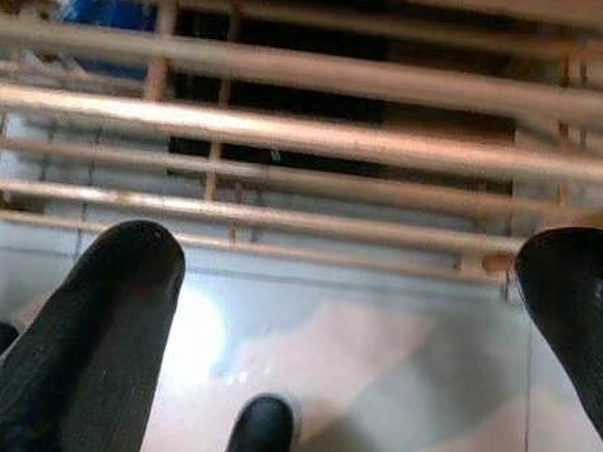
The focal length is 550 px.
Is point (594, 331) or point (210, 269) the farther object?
point (210, 269)

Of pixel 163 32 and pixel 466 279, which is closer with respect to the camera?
pixel 163 32

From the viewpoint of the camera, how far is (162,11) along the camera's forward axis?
20.2 cm

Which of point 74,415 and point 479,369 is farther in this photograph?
point 479,369

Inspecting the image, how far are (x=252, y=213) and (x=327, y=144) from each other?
0.265 m

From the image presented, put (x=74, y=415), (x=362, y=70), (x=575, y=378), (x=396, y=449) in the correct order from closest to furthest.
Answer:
(x=74, y=415)
(x=575, y=378)
(x=362, y=70)
(x=396, y=449)

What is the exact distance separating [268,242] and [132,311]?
57.6cm

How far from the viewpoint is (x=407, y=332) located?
648 millimetres

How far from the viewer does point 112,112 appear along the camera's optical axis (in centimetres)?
19.7

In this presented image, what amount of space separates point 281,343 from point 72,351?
23.65 inches

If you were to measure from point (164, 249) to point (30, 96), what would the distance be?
0.439ft

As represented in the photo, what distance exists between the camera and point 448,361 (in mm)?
642

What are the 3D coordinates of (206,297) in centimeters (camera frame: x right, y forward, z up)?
(-11.5, 65.9, -8.7)

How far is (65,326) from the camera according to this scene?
66mm

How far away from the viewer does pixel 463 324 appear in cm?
64.7

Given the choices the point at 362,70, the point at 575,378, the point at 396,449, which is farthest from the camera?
the point at 396,449

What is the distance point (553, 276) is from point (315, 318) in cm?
57.6

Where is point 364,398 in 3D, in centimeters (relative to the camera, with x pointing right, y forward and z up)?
(7.4, 63.9, -20.4)

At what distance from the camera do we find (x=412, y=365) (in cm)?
64.3

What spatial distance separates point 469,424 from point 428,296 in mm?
155

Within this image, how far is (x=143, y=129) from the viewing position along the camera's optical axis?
0.202 m

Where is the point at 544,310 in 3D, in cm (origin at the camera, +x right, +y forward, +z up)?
(4.2, 9.2, -1.4)

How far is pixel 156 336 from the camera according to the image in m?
0.087
